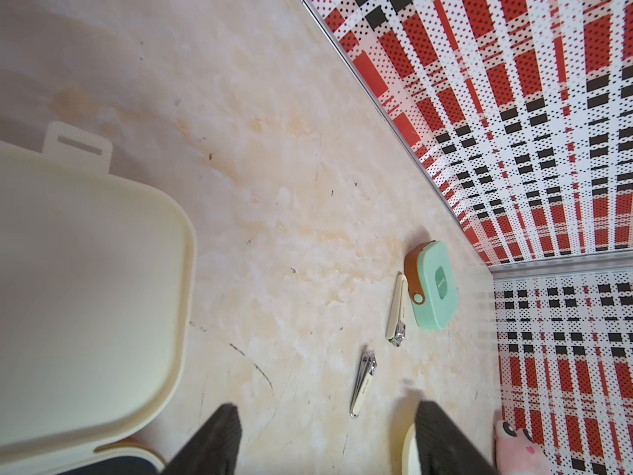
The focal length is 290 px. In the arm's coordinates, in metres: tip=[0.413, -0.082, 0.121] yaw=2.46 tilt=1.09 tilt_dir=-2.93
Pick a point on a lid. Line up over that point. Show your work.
Lid: pixel (52, 255)
Spot straight below the gripper: (182, 390)
Offset right in the picture ≈ -0.066 m
Offset up in the picture ≈ 0.053 m
Picture right, in the arm's axes = (cos(yaw), sin(yaw)) = (cos(2.46), sin(2.46)) = (-0.777, 0.630)
Picture up, in the arm's axes = (-sin(yaw), cos(yaw)) = (-0.630, -0.777)
Move = offset right · picture right + offset up · picture up = -0.066 · (-0.777, 0.630) + 0.053 · (-0.630, -0.777) = (0.018, -0.083) m
New position = tip + move = (0.413, -0.082) + (0.018, -0.083) = (0.431, -0.165) m
Distance to move = √(0.018² + (-0.083)²) = 0.085 m
Lined up to begin with (within 0.02 m)? 0.085 ≥ 0.02, so no
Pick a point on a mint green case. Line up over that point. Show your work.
Mint green case: pixel (435, 304)
Spot straight below the gripper: (182, 390)
Offset right in the picture ≈ 0.312 m
Offset up in the picture ≈ 0.072 m
Picture right, in the arm's axes = (cos(yaw), sin(yaw)) = (cos(2.46), sin(2.46)) = (-0.777, 0.630)
Picture up, in the arm's axes = (-sin(yaw), cos(yaw)) = (-0.630, -0.777)
Move = offset right · picture right + offset up · picture up = 0.312 · (-0.777, 0.630) + 0.072 · (-0.630, -0.777) = (-0.288, 0.141) m
New position = tip + move = (0.413, -0.082) + (-0.288, 0.141) = (0.125, 0.059) m
Distance to move = √((-0.288)² + 0.141²) = 0.321 m
Lined up to begin with (within 0.02 m)? 0.321 ≥ 0.02, so no
